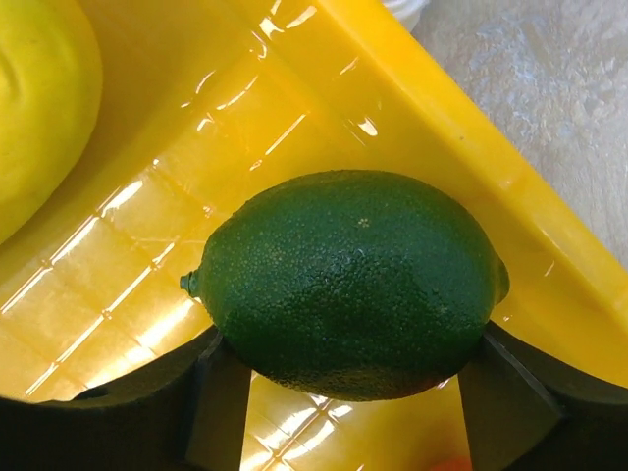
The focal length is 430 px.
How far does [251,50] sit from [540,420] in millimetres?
137

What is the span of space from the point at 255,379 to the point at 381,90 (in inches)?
4.41

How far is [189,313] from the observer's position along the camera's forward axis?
157 millimetres

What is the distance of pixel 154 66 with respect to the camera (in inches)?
5.87

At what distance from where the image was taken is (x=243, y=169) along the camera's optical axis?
15.3 centimetres

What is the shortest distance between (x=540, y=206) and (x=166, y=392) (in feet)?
0.287

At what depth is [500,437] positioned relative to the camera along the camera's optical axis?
0.292 feet

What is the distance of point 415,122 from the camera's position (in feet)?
0.328

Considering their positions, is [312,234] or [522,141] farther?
[522,141]

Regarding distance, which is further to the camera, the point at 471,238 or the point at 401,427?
the point at 401,427

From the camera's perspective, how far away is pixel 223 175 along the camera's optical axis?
0.153 m

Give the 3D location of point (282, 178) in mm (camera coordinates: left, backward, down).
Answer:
(11, -153, -20)

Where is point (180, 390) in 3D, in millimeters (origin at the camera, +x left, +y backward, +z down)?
(24, -81, 29)

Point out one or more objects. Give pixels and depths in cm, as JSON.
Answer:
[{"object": "green lime", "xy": [345, 280], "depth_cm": 9.7}]

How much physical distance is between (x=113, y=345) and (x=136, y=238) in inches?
1.54

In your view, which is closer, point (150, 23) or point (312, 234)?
point (312, 234)

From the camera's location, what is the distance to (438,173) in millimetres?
115

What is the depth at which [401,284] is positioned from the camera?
0.096m
